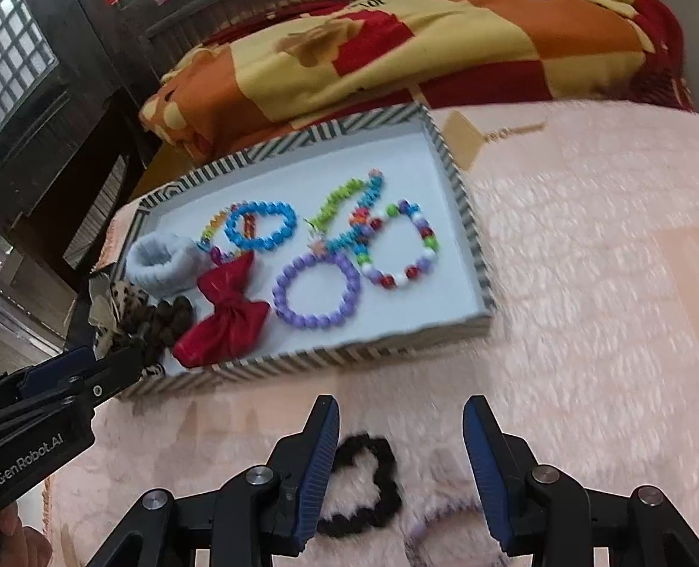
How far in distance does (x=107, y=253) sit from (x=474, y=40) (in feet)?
1.58

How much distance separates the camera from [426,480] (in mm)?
174

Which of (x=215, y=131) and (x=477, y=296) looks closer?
(x=477, y=296)

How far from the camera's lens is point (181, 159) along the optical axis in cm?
50.2

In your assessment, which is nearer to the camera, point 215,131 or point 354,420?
point 354,420

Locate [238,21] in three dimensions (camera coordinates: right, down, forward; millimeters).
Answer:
(-217, -476, 507)

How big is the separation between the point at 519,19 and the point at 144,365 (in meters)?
0.46

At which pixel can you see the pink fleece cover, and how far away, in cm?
[626, 308], 19.0 cm

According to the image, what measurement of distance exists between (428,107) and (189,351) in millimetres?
316

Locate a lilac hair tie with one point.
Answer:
(450,556)

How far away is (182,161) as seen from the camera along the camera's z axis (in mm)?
496

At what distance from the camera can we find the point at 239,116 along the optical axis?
1.156 feet

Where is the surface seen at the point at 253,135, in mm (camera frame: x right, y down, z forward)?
(-115, -172, 385)

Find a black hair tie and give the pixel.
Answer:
(367, 489)

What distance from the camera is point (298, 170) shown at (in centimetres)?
34.8

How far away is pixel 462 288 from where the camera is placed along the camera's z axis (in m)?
0.23

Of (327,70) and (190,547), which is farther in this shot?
(327,70)

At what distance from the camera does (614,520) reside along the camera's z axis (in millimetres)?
50

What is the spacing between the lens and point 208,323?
25.1 cm

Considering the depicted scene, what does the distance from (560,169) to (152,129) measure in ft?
1.48
